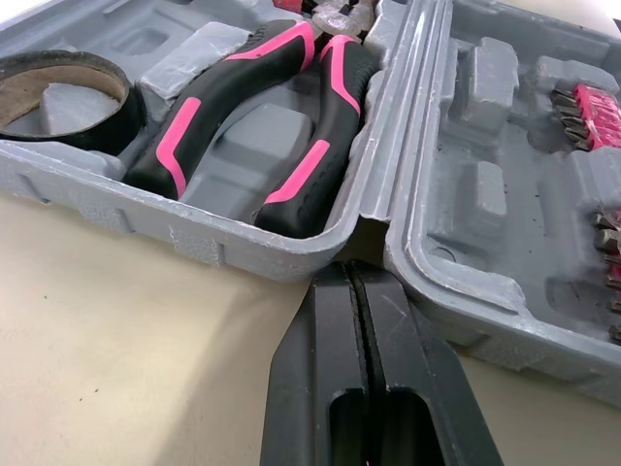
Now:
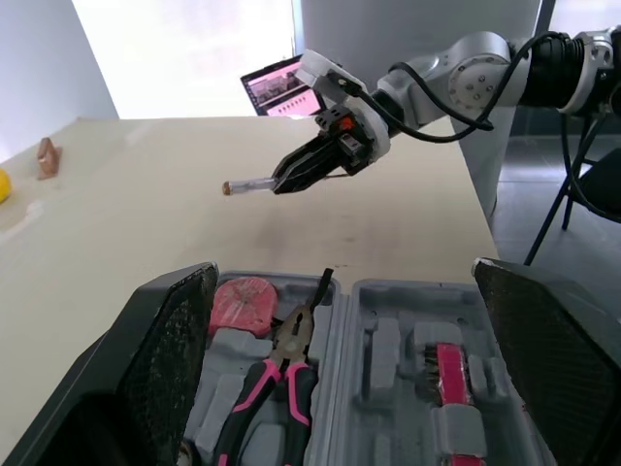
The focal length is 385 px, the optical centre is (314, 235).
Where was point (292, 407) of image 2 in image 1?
[336, 81]
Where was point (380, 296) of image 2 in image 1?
[482, 21]
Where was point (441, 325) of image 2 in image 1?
[582, 69]
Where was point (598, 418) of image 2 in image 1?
on the gripper
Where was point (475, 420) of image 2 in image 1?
out of view
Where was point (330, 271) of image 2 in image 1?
out of view
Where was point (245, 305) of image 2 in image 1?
out of view
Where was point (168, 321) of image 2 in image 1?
on the gripper
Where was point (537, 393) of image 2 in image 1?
on the gripper
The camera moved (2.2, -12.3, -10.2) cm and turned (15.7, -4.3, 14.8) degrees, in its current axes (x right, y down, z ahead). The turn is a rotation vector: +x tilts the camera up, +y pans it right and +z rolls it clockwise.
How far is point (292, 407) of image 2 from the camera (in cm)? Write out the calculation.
Same point in image 1: (336, 81)
Lens distortion: small
With the camera's turn undone = (336, 81) rotated by (-15.7, 4.3, -14.8) degrees = (338, 188)
Shift in y = 188 - 407 = -219 px
Pixels from centre = 188 - 235 = -47 px
Depth = (focal length * move down - pixels from centre * move ahead) / shift = (385 * (-12.3) - (-47) * (-10.2)) / (-219) = (-4735.5 - 479.4) / (-219) = -5214.9 / (-219) = 23.8 cm
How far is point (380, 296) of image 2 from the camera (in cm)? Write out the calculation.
Same point in image 1: (482, 21)
Lens distortion: small
With the camera's turn undone = (482, 21) rotated by (-15.7, 4.3, -14.8) degrees = (452, 104)
Shift in y = 104 - 296 = -192 px
Pixels from centre = 104 - 235 = -131 px
Depth = (focal length * move down - pixels from centre * move ahead) / shift = (385 * (-12.3) - (-131) * (-10.2)) / (-192) = (-4735.5 - 1336.2) / (-192) = -6071.7 / (-192) = 31.6 cm
